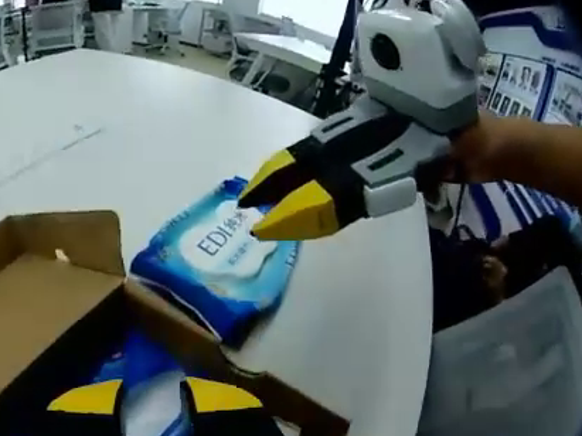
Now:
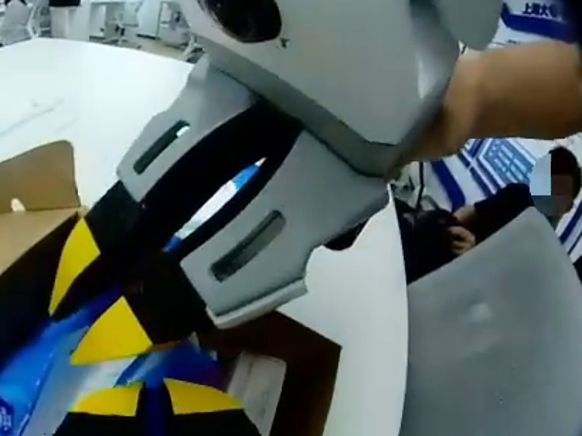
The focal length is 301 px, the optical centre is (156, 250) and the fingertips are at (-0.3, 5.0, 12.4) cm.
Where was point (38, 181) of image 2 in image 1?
[84, 242]
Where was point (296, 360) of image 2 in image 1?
[309, 425]
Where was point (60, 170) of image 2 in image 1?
[106, 237]
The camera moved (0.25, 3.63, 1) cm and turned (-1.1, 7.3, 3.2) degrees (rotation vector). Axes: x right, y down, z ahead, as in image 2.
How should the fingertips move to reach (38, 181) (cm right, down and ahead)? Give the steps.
In image 1: (84, 242)
Lens distortion: small
With the camera's turn undone = (84, 242) rotated by (1.1, -7.3, -3.2) degrees = (41, 241)
Shift in y = 241 - 181 = 60 px
Pixels from centre = 241 - 250 = -9 px
Depth = (focal length * move down - pixels from centre * move ahead) / shift = (301 * 3.63 - (-9) * 1) / 60 = (1092.63 - (-9)) / 60 = 1101.63 / 60 = 18.4 cm
Right of the camera ~ -7.7 cm
Down from the camera ~ -4.5 cm
Offset = (right, down, depth) - fingertips = (-7.7, -4.5, 18.4) - (-0.3, 5.0, 12.4) = (-7.4, -9.5, 6.0) cm
Between the fingers? no
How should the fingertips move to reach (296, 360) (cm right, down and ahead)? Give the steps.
In image 1: (309, 425)
Lens distortion: too large to triangulate
Depth by eye ~ 13.3 cm
Right of the camera ~ 7.1 cm
Down from the camera ~ 5.6 cm
Offset = (right, down, depth) - fingertips = (7.1, 5.6, 13.3) - (-0.3, 5.0, 12.4) = (7.4, 0.6, 0.9) cm
Between the fingers? no
